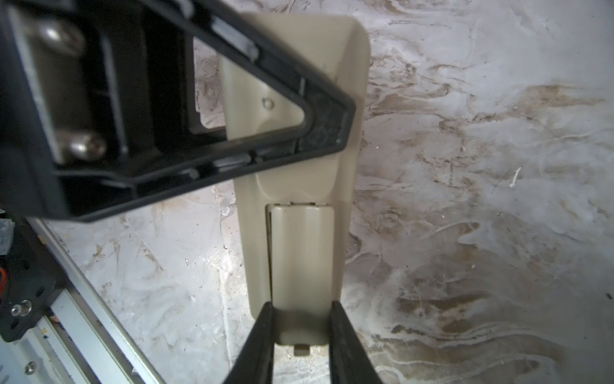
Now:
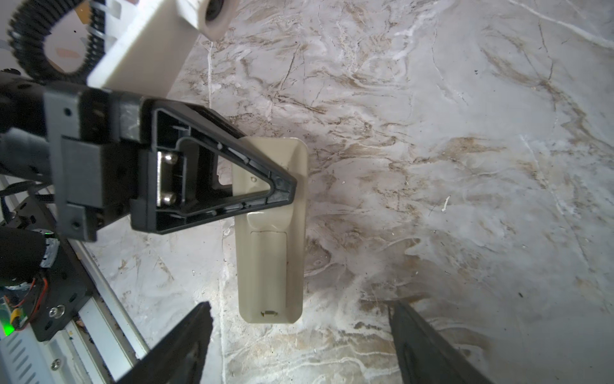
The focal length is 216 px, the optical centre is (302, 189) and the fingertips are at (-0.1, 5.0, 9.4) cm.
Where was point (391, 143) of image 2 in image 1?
[443, 94]
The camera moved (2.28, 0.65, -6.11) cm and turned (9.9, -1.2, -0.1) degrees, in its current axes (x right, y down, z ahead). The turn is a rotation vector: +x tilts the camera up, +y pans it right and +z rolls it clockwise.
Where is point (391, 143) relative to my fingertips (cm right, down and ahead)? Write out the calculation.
In image 1: (443, 94)
Lens distortion: small
Corrected for the turn = (443, 94) rotated by (-9.9, 1.2, 0.1) degrees = (441, 135)
Disparity in x = 441 - 391 = 50 px
Pixels from centre = 441 - 302 = 139 px
Depth = (focal length × move right - pixels from centre × move ahead) / disparity = (216 × 2.28 - 139 × (-6.11)) / 50 = (492.48 - (-849.29)) / 50 = 1341.77 / 50 = 26.8 cm
Right of the camera ≈ 11.1 cm
Down from the camera ≈ -5.3 cm
From the fingertips = (right, down, depth) - fingertips = (11.1, -5.3, 26.8) - (-0.1, 5.0, 9.4) = (11.2, -10.3, 17.4) cm
Between the fingers? no
